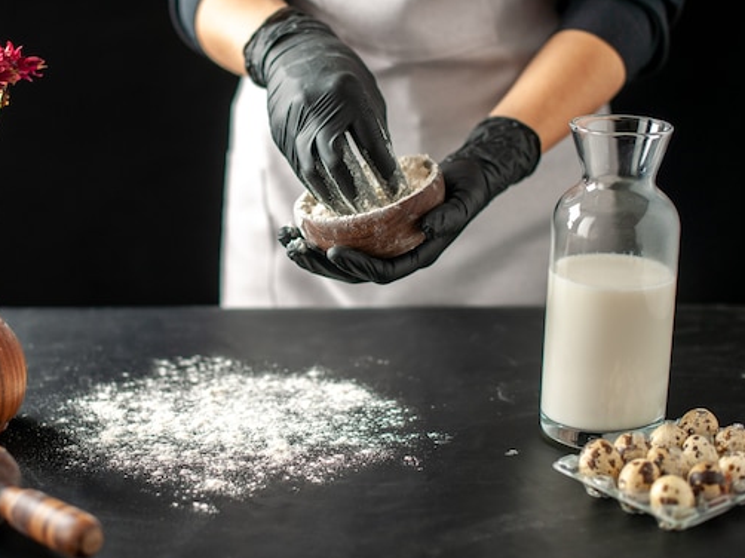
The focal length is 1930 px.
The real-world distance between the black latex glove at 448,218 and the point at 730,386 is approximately 0.28 metres.
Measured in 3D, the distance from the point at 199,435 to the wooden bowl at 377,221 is 0.22 metres.
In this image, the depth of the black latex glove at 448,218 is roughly 1.57 metres.
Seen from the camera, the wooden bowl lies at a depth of 1.51 metres.
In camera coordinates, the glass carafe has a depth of 1.45 metres.
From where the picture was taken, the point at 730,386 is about 1.62 metres away.
